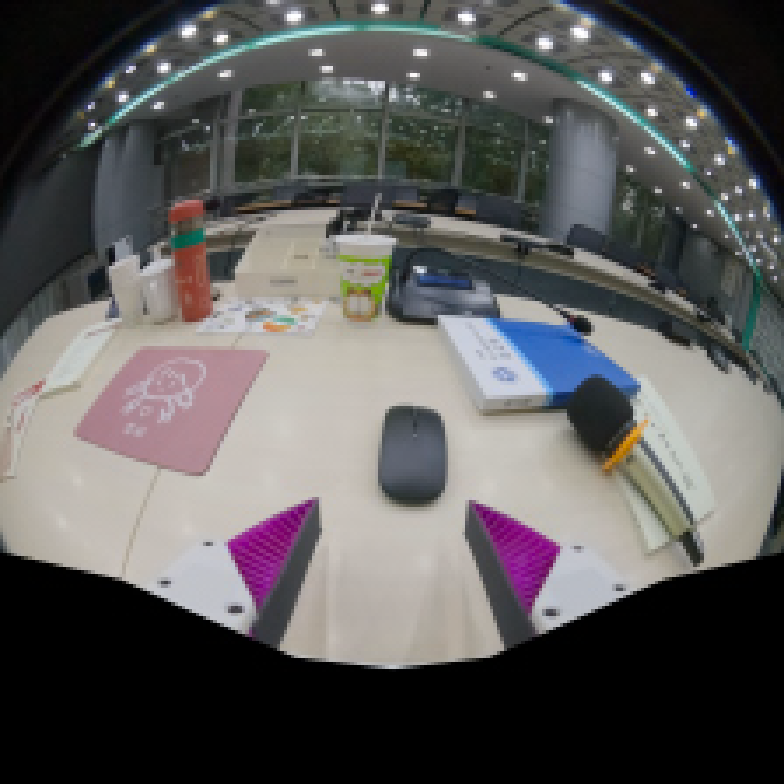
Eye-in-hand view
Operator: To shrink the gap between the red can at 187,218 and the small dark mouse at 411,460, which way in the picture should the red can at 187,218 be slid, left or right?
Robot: right
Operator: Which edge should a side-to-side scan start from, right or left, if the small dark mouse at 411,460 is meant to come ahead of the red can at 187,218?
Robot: right
